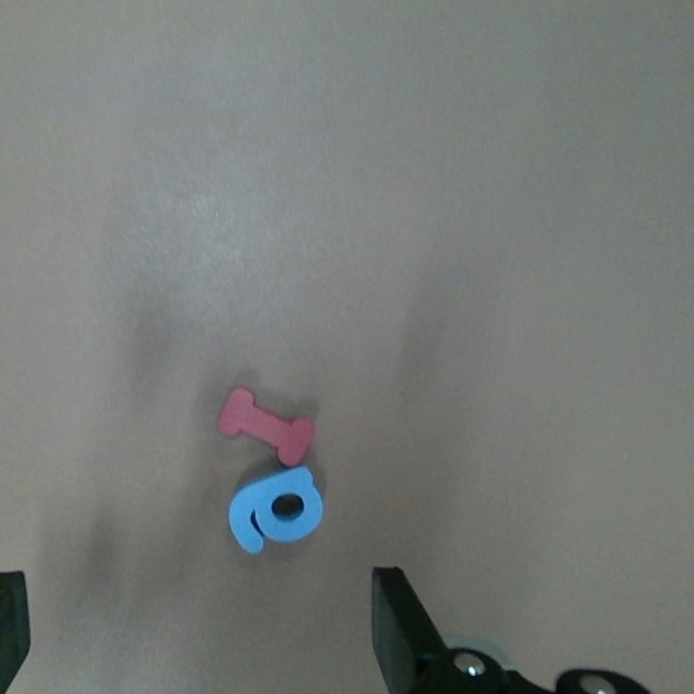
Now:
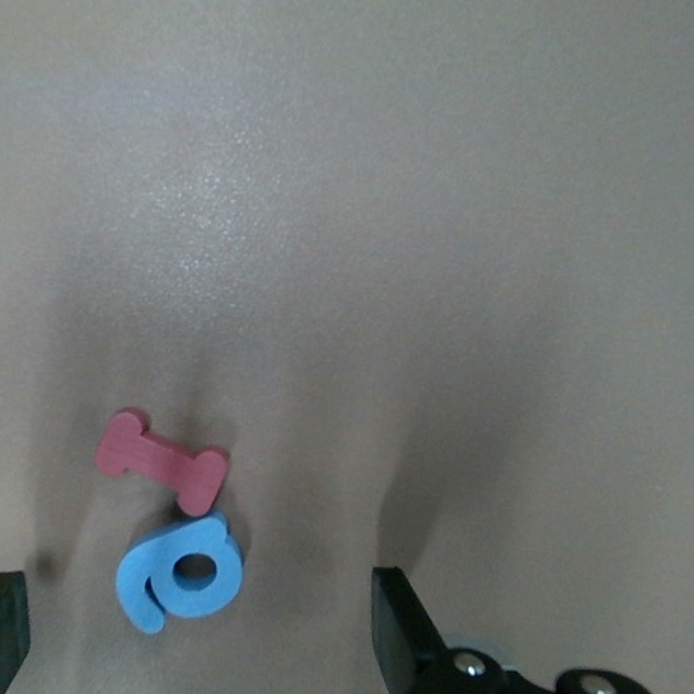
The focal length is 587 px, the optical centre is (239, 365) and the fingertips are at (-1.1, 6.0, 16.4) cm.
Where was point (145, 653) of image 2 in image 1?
[245, 571]
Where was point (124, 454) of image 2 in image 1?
[239, 419]
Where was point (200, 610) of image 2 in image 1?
[290, 535]
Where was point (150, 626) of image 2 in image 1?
[253, 548]
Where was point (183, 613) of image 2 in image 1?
[278, 538]
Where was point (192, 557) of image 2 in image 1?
[286, 497]
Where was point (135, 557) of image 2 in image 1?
[243, 495]
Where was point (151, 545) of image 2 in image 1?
[256, 487]
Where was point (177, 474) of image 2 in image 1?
[277, 434]
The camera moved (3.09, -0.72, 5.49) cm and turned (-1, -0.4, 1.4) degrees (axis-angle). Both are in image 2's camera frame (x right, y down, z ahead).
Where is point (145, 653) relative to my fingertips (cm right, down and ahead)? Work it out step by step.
Same point in image 1: (245, 571)
Lens distortion: small
With the camera's turn undone = (245, 571) rotated by (1, 0.4, -1.4) degrees = (254, 559)
Parallax in x = 254 - 145 = 109 px
Pixels from centre = 254 - 239 = 15 px
Depth = (focal length · move right - pixels from centre · move ahead) / parallax = (587 · 3.09 - 15 · 5.49) / 109 = (1813.83 - 82.35) / 109 = 1731.48 / 109 = 15.9 cm
Right of the camera = (x - centre x) · depth / focal length = (145 - 239) · 15.9 / 587 = -2.5 cm
Down from the camera = (y - centre y) · depth / focal length = (653 - 365) · 15.9 / 587 = 7.8 cm
From the fingertips = (right, down, depth) - fingertips = (-2.5, 7.8, 15.9) - (-1.1, 6.0, 16.4) = (-1.4, 1.8, -0.5) cm
Between the fingers? no
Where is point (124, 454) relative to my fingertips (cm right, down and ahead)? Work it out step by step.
Same point in image 1: (239, 419)
Lens distortion: small
With the camera's turn undone = (239, 419) rotated by (1, 0.4, -1.4) degrees = (244, 409)
Parallax in x = 244 - 124 = 120 px
Pixels from centre = 244 - 239 = 5 px
Depth = (focal length · move right - pixels from centre · move ahead) / parallax = (587 · 3.09 - 5 · 5.49) / 120 = (1813.83 - 27.45) / 120 = 1786.38 / 120 = 14.9 cm
Right of the camera = (x - centre x) · depth / focal length = (124 - 239) · 14.9 / 587 = -2.9 cm
Down from the camera = (y - centre y) · depth / focal length = (454 - 365) · 14.9 / 587 = 2.3 cm
From the fingertips = (right, down, depth) - fingertips = (-2.9, 2.3, 14.9) - (-1.1, 6.0, 16.4) = (-1.8, -3.7, -1.5) cm
Between the fingers? no
